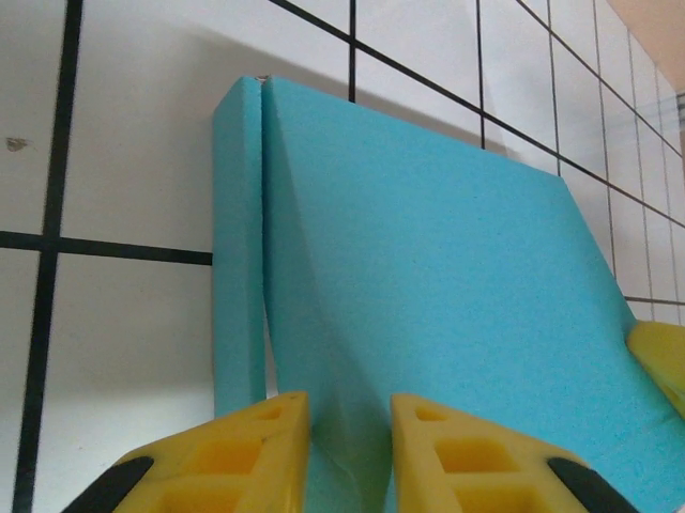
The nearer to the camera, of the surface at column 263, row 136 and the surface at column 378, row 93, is the surface at column 263, row 136.
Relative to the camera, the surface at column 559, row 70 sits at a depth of 324 mm.
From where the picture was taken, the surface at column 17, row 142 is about 103 mm away.
